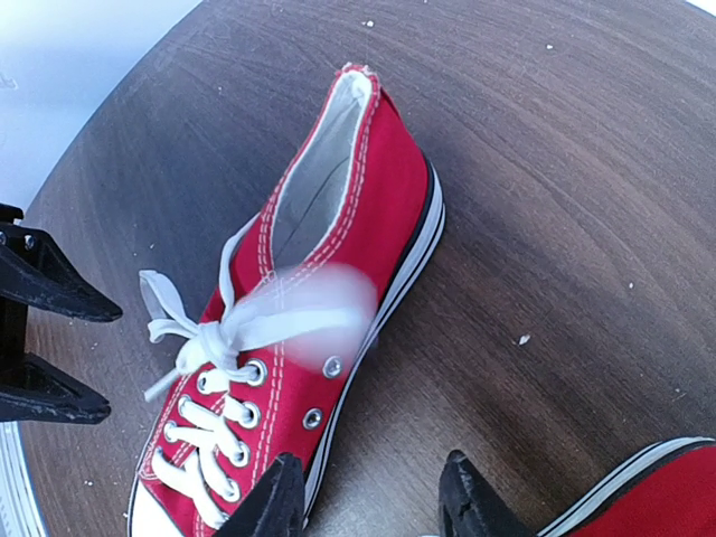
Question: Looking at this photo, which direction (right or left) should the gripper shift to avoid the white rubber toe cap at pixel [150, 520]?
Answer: Right

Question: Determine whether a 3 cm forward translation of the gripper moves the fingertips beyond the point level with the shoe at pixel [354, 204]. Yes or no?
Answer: No

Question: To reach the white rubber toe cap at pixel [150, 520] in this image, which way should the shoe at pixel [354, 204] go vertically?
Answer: Down

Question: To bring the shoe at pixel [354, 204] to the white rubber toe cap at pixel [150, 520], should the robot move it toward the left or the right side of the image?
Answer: Left

